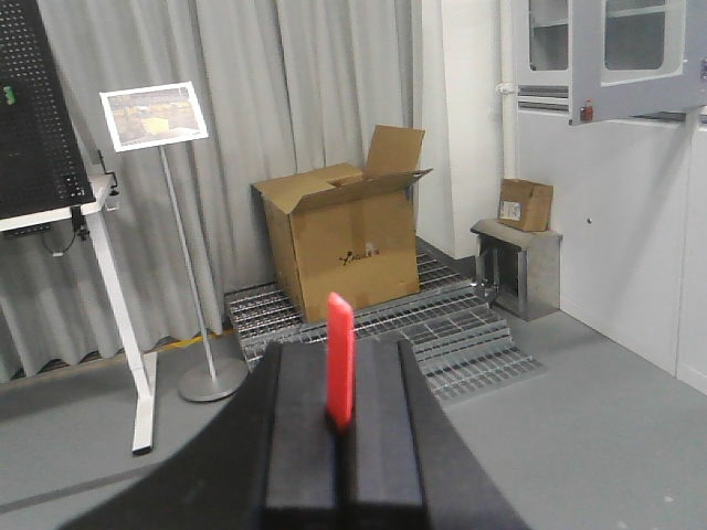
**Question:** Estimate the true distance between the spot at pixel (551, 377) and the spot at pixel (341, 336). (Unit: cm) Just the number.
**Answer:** 204

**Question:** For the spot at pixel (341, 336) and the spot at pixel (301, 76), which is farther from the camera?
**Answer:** spot at pixel (301, 76)

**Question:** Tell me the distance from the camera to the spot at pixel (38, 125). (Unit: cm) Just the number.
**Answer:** 151

